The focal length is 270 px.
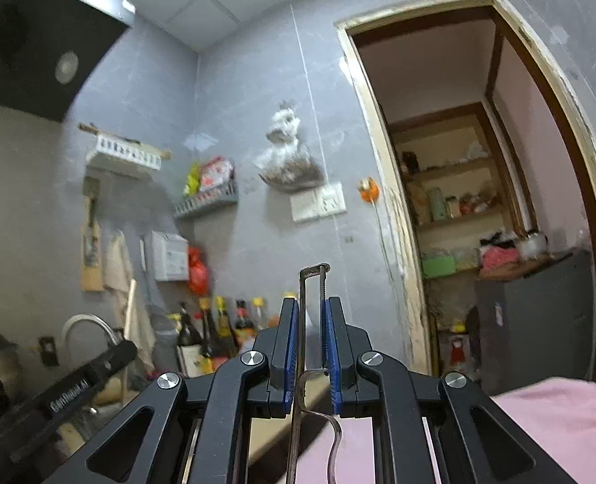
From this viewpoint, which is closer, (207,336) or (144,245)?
(207,336)

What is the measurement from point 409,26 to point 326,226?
91.4 centimetres

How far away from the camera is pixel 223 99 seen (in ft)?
3.48

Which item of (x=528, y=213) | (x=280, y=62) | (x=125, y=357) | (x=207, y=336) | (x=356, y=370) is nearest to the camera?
(x=356, y=370)

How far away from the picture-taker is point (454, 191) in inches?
70.63

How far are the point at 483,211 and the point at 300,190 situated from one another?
5.088 ft

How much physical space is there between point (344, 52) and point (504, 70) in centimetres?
110.0

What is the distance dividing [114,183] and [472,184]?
2177 millimetres

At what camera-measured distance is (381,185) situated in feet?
2.43

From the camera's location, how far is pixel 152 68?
0.92 m

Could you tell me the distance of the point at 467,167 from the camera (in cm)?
172.1

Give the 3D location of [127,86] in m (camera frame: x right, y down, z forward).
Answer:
(-0.685, -0.609, 0.800)

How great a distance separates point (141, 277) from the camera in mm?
794

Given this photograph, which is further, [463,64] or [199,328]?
[463,64]

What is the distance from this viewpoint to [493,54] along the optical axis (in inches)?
39.93

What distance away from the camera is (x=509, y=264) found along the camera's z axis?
1.08m

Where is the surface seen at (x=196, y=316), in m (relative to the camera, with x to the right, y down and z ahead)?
(-0.351, 0.258, 0.879)

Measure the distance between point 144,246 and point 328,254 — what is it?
612 mm

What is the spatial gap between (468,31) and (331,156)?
1.43m

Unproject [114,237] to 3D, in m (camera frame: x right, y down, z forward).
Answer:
(-0.580, -0.010, 0.722)

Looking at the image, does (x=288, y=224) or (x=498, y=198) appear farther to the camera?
(x=498, y=198)

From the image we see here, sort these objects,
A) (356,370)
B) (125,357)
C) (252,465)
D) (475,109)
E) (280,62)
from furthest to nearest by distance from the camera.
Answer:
(475,109)
(280,62)
(252,465)
(125,357)
(356,370)

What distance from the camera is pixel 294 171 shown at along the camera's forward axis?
773 mm
